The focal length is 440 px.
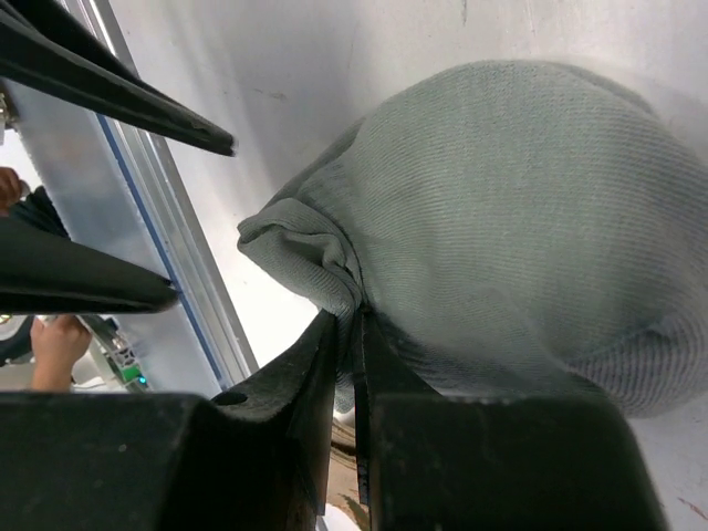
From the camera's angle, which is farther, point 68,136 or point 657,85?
point 68,136

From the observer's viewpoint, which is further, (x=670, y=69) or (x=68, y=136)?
(x=68, y=136)

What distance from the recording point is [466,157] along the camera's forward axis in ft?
0.285

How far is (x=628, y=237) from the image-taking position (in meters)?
0.069

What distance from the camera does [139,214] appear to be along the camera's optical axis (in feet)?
0.993

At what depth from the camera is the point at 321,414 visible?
112mm

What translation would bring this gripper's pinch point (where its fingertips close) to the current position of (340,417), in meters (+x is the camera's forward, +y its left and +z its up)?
(0.039, 0.005, -0.048)

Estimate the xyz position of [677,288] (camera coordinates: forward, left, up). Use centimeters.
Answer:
(6.8, -5.0, -0.4)

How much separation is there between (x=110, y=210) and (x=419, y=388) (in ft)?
1.242

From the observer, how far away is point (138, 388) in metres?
0.749

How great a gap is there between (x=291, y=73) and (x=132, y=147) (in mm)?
178

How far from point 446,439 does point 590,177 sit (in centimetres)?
5.7

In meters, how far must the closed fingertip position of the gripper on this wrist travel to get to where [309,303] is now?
0.039

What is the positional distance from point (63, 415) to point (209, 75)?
0.524 feet

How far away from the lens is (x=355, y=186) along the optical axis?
11.5 centimetres

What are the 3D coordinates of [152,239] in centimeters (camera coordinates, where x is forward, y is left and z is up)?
(30.7, 15.0, 1.7)

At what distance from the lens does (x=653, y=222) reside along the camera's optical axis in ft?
0.219

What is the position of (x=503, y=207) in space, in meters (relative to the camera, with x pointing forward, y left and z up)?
(0.085, -0.027, 0.011)

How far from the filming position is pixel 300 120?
13.6cm

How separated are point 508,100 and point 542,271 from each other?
3.2 centimetres

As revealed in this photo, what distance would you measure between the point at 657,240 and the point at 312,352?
72 mm

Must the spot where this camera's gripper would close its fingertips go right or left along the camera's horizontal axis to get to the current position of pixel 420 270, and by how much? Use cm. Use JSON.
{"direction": "right", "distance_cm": 2.0}

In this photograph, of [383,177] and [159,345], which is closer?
[383,177]

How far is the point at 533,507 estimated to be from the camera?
2.9 centimetres

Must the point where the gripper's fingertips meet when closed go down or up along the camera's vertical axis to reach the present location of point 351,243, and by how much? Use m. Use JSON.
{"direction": "up", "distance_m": 0.024}

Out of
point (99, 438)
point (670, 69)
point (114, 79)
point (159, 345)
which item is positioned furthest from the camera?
point (159, 345)

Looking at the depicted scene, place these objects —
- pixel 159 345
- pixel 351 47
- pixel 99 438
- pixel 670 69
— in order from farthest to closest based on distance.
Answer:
pixel 159 345 > pixel 351 47 > pixel 670 69 > pixel 99 438
